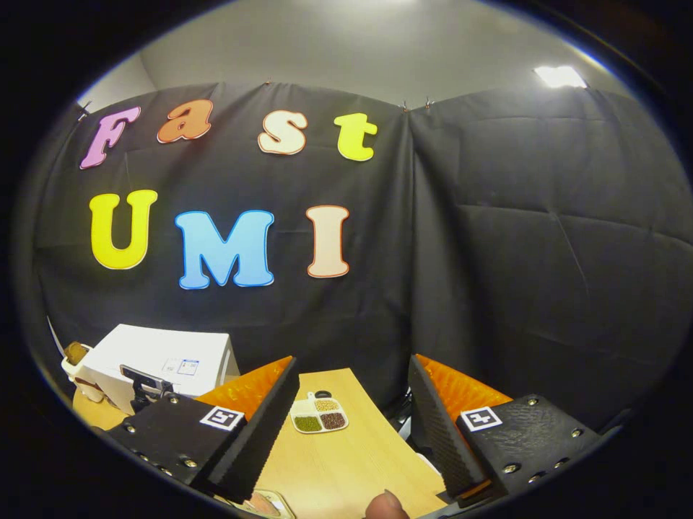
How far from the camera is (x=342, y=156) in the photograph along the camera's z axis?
826 millimetres

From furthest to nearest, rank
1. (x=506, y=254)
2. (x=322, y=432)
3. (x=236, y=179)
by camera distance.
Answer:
1. (x=236, y=179)
2. (x=506, y=254)
3. (x=322, y=432)

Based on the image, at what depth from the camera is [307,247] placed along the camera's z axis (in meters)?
0.776

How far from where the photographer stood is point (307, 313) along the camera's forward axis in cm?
77.5

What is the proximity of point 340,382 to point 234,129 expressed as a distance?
106.8 cm

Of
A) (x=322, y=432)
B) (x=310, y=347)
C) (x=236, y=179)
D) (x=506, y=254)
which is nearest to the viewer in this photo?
(x=322, y=432)

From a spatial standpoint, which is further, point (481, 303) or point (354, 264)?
point (354, 264)

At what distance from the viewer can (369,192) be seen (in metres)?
0.865

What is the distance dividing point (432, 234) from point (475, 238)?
0.176 metres

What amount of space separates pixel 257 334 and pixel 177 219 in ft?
1.663

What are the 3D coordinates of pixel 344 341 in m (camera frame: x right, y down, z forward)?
(-0.009, 0.353, 0.829)

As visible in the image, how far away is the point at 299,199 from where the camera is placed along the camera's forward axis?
0.761 m

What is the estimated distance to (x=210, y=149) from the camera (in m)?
0.610

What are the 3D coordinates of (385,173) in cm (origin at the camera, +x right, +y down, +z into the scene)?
(15.8, -40.4, 88.2)

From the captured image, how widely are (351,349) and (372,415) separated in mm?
350

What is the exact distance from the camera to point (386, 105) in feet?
2.970

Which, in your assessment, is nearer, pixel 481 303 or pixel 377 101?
pixel 481 303

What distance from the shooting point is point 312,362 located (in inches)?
30.72

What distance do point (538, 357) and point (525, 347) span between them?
0.195ft

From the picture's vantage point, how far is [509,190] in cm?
52.6

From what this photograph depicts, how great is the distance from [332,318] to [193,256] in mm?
541

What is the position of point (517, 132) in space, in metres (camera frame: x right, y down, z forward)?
(0.531, -0.462, 0.467)

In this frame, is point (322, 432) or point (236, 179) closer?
point (322, 432)
